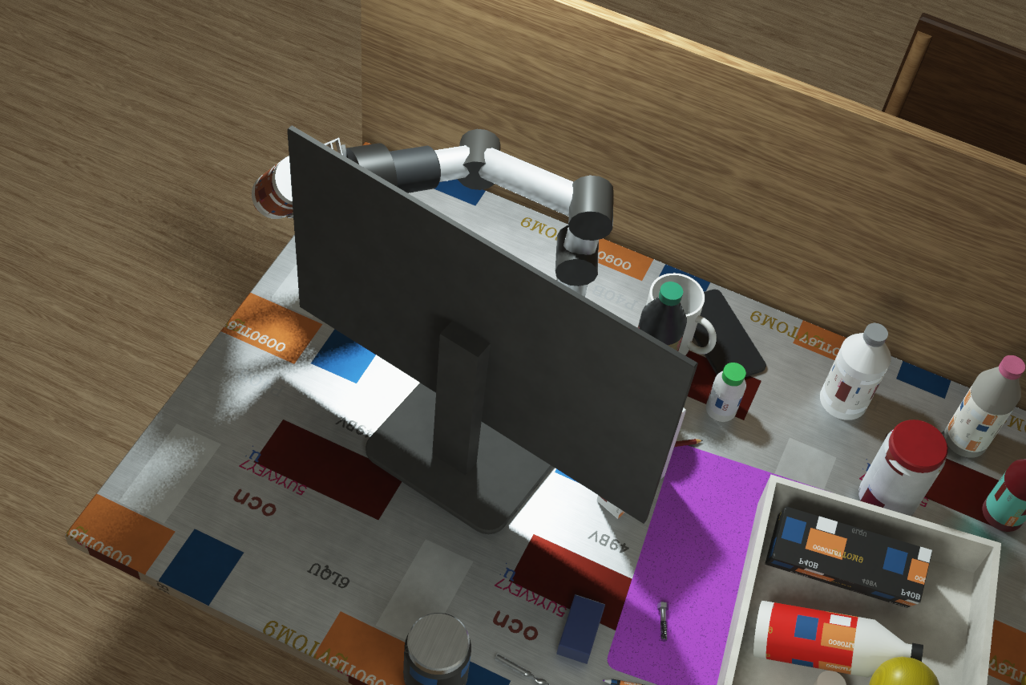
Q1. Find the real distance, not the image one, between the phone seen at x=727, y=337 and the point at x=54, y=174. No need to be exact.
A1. 1.9 meters

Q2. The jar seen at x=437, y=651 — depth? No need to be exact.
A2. 1.6 meters

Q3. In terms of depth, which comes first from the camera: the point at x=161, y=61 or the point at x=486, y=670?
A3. the point at x=486, y=670

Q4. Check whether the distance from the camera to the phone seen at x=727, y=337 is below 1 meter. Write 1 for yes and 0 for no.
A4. 0

